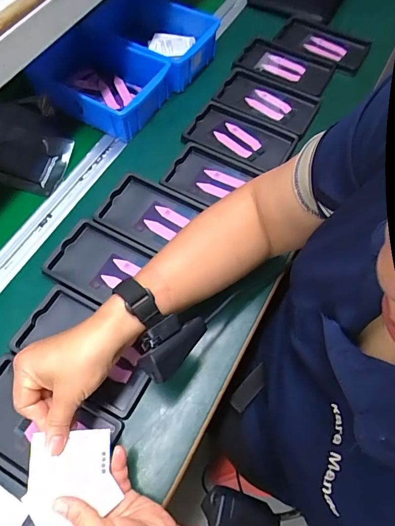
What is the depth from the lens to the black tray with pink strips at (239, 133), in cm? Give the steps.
Edge pixels: (193, 121), (287, 158)
Actual size across the line of sight ≈ 15.9 cm
Size in the image = √((287 - 193)² + (158 - 121)²) = 101 px
Focal length ≈ 380 px
Depth = focal length · actual size / size in the image = 380 · 15.9 / 101 = 59.8 cm
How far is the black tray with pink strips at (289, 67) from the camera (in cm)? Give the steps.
Edge pixels: (243, 50), (328, 83)
Actual size across the line of sight ≈ 16.3 cm
Size in the image = √((328 - 243)² + (83 - 50)²) = 91 px
Depth = focal length · actual size / size in the image = 380 · 16.3 / 91 = 68.1 cm
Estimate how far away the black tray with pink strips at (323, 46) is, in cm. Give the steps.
Edge pixels: (283, 27), (364, 59)
Actual size across the line of sight ≈ 16.2 cm
Size in the image = √((364 - 283)² + (59 - 27)²) = 87 px
Depth = focal length · actual size / size in the image = 380 · 16.2 / 87 = 70.8 cm
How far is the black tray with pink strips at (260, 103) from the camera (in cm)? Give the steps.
Edge pixels: (224, 83), (312, 121)
Actual size across the line of sight ≈ 16.1 cm
Size in the image = √((312 - 224)² + (121 - 83)²) = 96 px
Depth = focal length · actual size / size in the image = 380 · 16.1 / 96 = 63.7 cm
